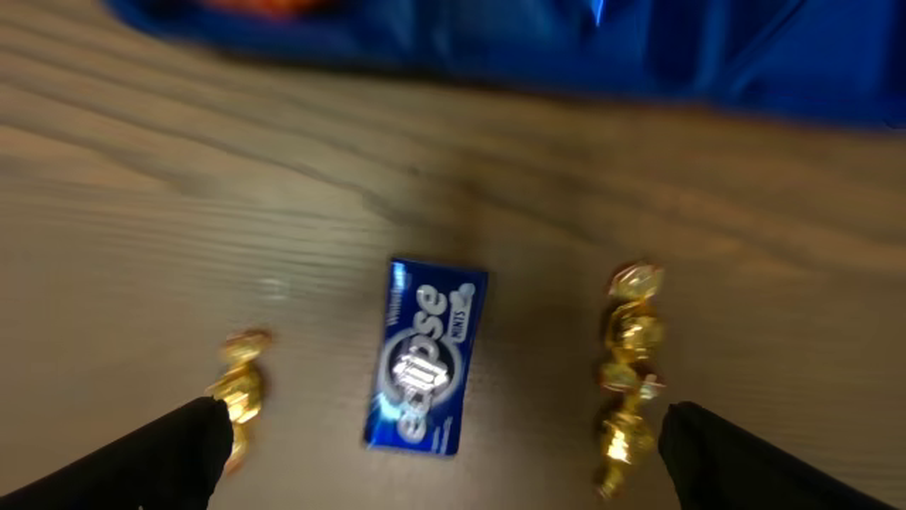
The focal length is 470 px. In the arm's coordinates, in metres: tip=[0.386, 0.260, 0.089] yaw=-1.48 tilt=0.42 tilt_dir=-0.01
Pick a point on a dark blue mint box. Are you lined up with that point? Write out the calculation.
Dark blue mint box: pixel (435, 292)
Where the gripper would land: (444, 326)
Gap right in the picture: about -0.004 m
Gap up in the picture: about 0.012 m
Picture right, in the arm's axes = (cos(yaw), sin(yaw)) = (cos(-1.48), sin(-1.48)) = (0.091, -0.996)
Picture up, in the arm's axes = (-sin(yaw), cos(yaw)) = (0.996, 0.091)
Move = gap right * picture right + gap up * picture up = -0.004 * (0.091, -0.996) + 0.012 * (0.996, 0.091) = (0.012, 0.005) m
Goal = tip + move = (0.386, 0.260) + (0.012, 0.005) = (0.398, 0.265) m
Distance to move = sqrt(0.012^2 + 0.005^2) = 0.013 m
Lined up (within 0.02 m)? 0.013 < 0.02, so yes
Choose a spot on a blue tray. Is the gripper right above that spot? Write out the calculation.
Blue tray: pixel (828, 63)
Where the gripper would land: (444, 326)
Gap right in the picture: about 0.152 m
Gap up in the picture: about 0.107 m
Picture right, in the arm's axes = (cos(yaw), sin(yaw)) = (cos(-1.48), sin(-1.48)) = (0.091, -0.996)
Picture up, in the arm's axes = (-sin(yaw), cos(yaw)) = (0.996, 0.091)
Move = gap right * picture right + gap up * picture up = 0.152 * (0.091, -0.996) + 0.107 * (0.996, 0.091) = (0.120, -0.142) m
Goal = tip + move = (0.386, 0.260) + (0.120, -0.142) = (0.506, 0.118) m
Distance to move = sqrt(0.120^2 + (-0.142)^2) = 0.186 m
Lined up (within 0.02 m)? 0.186 >= 0.02, so no
